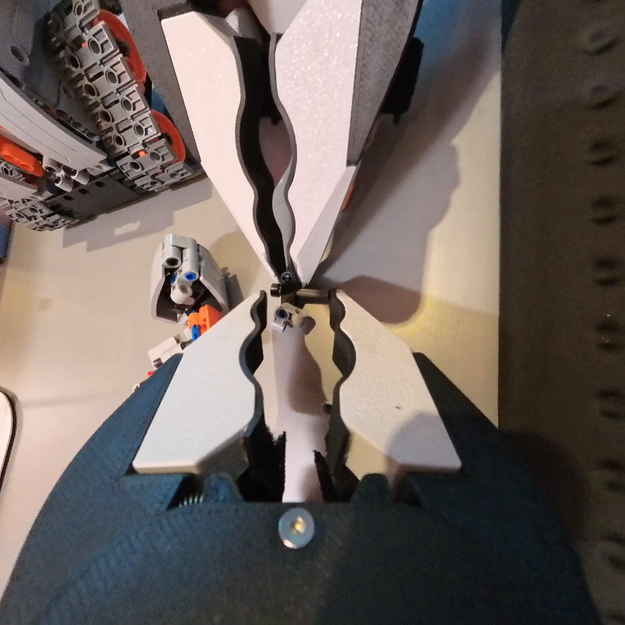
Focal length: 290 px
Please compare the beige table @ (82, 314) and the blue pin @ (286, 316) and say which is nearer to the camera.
That would be the blue pin.
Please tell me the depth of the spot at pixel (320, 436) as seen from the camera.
Roughly 146 millimeters from the viewpoint.
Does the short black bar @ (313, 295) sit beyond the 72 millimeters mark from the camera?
Yes
